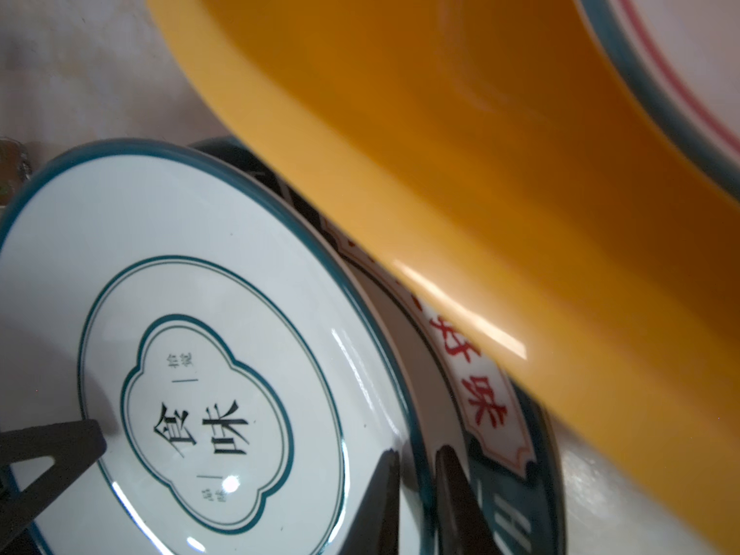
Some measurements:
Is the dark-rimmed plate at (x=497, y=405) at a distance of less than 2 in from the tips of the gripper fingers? yep
